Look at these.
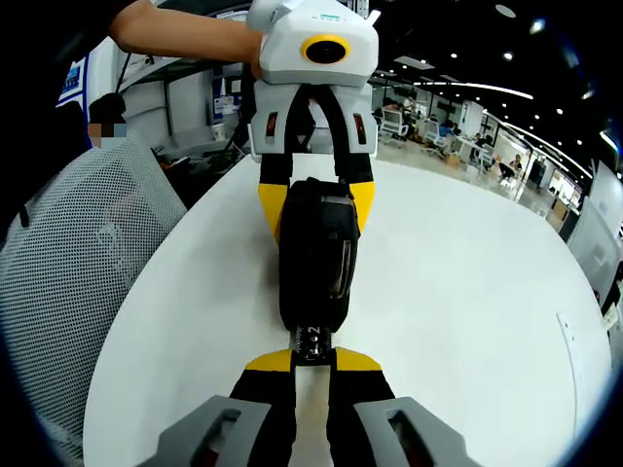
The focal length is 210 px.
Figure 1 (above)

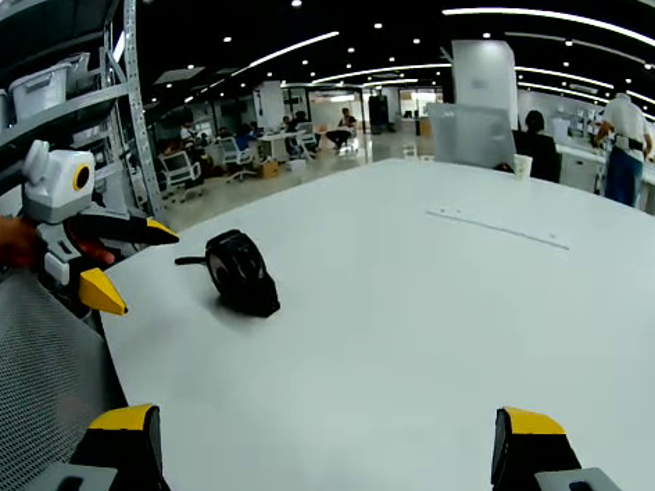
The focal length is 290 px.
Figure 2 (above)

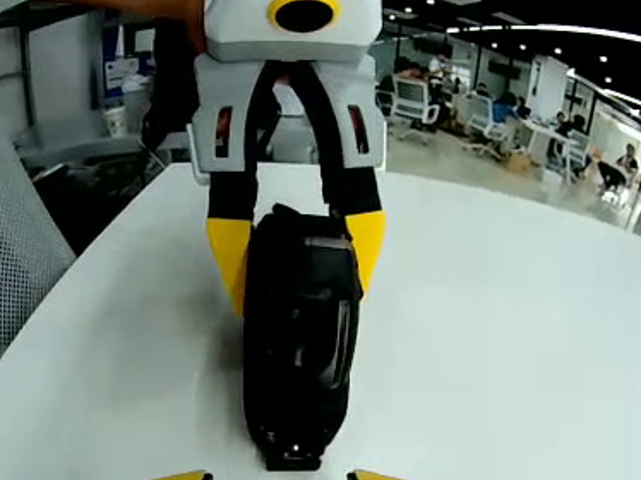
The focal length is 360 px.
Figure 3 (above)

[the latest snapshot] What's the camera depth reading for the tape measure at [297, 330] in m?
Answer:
0.126 m
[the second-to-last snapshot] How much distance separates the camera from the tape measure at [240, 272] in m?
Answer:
0.302 m
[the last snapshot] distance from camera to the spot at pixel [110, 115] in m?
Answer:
0.936 m
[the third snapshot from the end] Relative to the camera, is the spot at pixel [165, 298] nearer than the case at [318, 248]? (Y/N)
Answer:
N
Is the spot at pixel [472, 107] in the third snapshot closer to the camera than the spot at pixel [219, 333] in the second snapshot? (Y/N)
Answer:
N
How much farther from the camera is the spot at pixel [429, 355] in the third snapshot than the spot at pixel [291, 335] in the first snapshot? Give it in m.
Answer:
0.073 m
